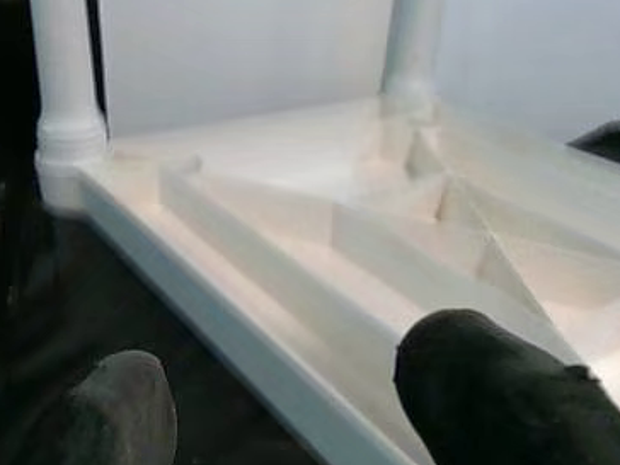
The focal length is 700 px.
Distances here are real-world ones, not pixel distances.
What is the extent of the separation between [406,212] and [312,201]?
2.04 inches

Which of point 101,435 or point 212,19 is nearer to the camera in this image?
point 101,435

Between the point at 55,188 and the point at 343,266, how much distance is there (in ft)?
0.633

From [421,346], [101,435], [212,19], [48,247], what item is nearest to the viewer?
[101,435]

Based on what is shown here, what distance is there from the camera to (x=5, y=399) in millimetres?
259

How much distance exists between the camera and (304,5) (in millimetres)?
550

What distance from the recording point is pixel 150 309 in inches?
12.68

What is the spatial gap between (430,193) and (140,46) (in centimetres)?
25.9

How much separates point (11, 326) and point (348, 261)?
0.545 feet

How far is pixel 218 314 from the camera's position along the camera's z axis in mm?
289

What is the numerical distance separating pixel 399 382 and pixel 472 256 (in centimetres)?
23.9

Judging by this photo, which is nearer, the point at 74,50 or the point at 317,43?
the point at 74,50

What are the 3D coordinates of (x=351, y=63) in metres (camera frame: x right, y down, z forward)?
(0.033, -0.137, 0.581)

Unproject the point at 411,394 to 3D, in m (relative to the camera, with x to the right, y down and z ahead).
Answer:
(0.015, 0.024, 0.101)

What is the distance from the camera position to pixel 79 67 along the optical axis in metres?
0.418

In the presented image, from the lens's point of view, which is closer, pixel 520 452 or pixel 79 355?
pixel 520 452

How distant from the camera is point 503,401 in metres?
0.079

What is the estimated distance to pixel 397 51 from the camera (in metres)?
0.583

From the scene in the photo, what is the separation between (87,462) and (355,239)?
29.1 cm

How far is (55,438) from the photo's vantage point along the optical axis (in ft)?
0.225

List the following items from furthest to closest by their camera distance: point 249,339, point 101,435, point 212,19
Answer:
point 212,19
point 249,339
point 101,435

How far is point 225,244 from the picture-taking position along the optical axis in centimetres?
33.6

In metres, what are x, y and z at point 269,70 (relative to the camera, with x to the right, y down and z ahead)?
(-0.033, -0.129, 0.563)
